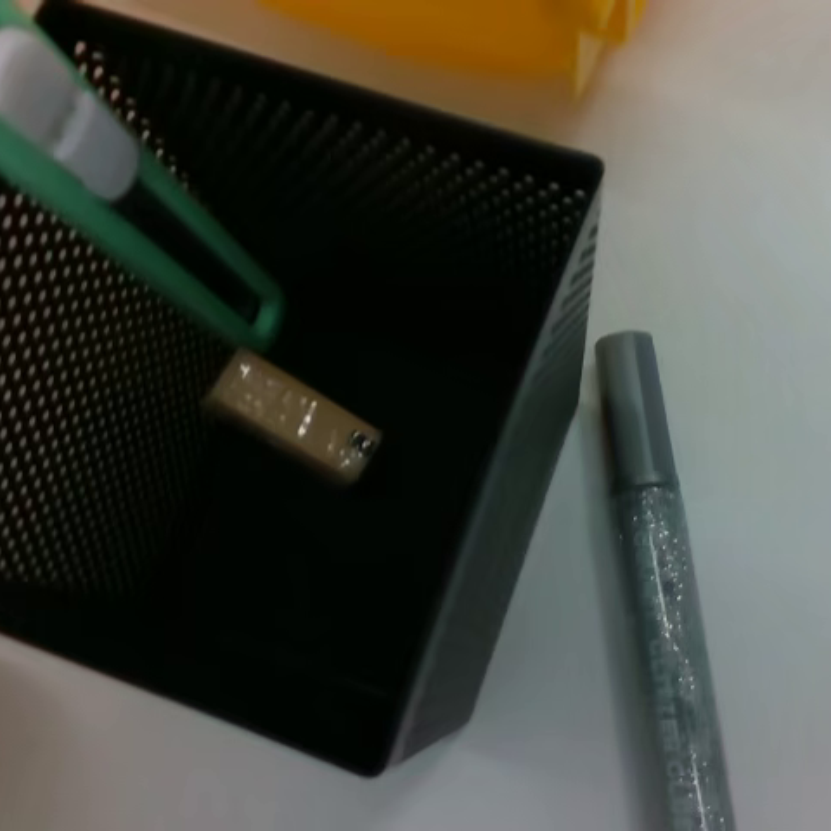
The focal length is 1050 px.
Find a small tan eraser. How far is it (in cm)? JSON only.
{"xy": [298, 418], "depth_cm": 19.9}
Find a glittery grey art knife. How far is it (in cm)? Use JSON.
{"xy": [665, 573], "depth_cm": 20.6}
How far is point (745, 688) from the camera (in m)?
0.206
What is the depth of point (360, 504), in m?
0.217
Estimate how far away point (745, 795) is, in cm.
20.1
